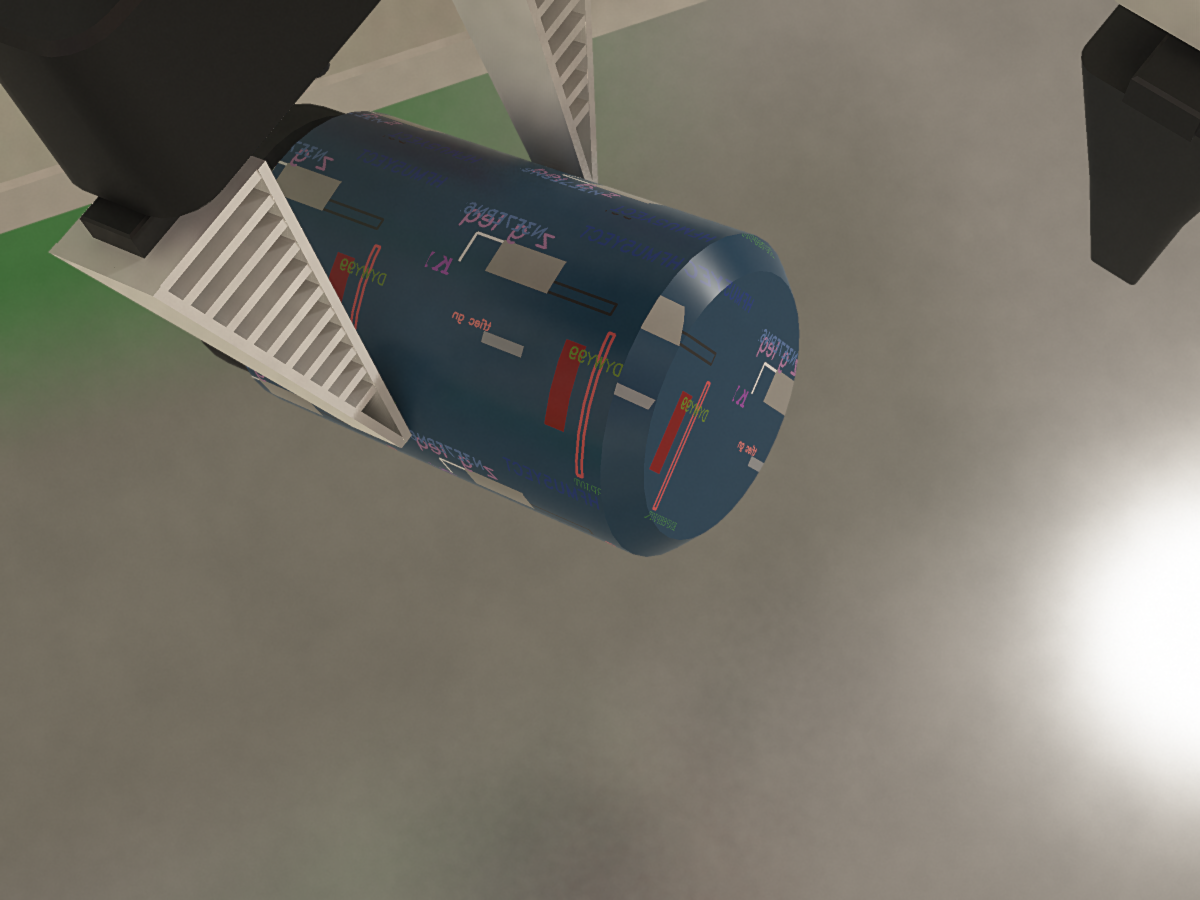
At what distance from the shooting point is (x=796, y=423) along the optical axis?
1.32m

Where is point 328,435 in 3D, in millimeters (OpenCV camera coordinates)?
(-186, -10, 1316)

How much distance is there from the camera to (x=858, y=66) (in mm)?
1401

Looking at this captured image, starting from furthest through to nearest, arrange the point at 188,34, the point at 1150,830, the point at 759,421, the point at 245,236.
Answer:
the point at 1150,830, the point at 759,421, the point at 245,236, the point at 188,34

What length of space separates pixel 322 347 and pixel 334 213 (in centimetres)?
4.8

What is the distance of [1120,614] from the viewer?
1.29 metres

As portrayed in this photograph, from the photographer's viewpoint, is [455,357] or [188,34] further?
[455,357]

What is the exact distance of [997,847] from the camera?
1.24 metres

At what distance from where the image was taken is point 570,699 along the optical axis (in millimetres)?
1266

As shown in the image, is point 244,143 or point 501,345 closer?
point 244,143

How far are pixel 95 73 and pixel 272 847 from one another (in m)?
1.01

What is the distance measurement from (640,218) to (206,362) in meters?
0.99

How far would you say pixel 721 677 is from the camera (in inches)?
50.05

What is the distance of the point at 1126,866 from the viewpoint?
1239 millimetres

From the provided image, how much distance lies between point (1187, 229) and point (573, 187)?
106.4 centimetres

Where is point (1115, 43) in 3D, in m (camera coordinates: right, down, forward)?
(0.069, -0.054, 0.256)

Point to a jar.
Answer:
[545, 324]

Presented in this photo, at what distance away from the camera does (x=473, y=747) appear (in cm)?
125.6
